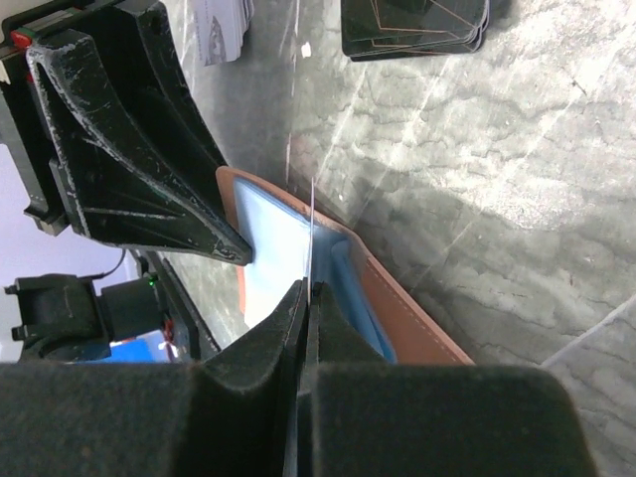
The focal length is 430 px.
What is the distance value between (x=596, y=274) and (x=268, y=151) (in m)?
0.160

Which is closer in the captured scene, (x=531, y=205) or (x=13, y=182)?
(x=531, y=205)

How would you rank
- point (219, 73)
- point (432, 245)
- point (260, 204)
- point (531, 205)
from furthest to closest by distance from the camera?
point (219, 73), point (260, 204), point (432, 245), point (531, 205)

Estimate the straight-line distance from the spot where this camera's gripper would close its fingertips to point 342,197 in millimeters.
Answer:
43

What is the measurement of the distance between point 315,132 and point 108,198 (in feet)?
0.350

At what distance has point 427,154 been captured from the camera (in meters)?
0.130

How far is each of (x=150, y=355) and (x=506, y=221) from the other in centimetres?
61.0

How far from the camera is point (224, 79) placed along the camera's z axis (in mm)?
248

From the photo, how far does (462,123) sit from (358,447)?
0.106 m

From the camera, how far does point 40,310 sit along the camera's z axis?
0.409 meters

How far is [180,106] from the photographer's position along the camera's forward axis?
0.206m

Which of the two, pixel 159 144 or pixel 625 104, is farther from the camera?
pixel 159 144

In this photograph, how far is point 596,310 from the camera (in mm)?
96

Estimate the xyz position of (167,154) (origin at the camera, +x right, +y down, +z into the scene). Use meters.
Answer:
(-0.074, -0.041, 0.214)

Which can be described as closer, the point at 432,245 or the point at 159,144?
the point at 432,245

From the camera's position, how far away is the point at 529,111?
0.328 ft

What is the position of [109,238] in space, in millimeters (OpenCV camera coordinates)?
(-105, 0, 219)

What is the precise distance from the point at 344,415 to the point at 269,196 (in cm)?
17.0

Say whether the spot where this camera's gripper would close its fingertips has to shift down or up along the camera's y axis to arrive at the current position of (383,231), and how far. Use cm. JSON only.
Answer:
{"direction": "up", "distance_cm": 2.1}

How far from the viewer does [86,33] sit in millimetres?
175

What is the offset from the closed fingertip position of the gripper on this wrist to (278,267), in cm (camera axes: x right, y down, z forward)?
(-1.7, -0.4, 5.6)

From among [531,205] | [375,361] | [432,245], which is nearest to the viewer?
[375,361]

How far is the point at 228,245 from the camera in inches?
8.55

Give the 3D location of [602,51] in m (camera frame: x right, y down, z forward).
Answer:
(0.057, -0.038, 0.084)

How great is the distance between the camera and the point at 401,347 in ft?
0.491

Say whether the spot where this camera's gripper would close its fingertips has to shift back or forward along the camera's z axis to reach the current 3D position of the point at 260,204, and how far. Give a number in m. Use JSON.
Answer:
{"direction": "forward", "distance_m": 0.049}

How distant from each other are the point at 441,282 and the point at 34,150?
179mm
